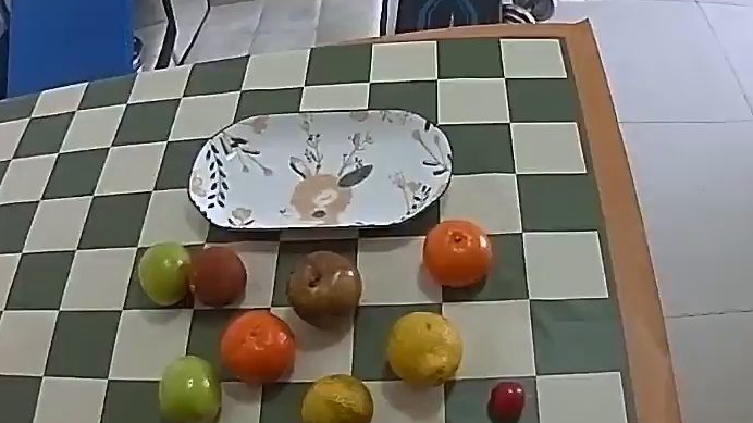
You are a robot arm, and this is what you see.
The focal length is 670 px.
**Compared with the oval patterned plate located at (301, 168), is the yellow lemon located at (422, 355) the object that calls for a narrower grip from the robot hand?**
yes

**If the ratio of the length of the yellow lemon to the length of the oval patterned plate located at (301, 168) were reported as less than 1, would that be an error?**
no

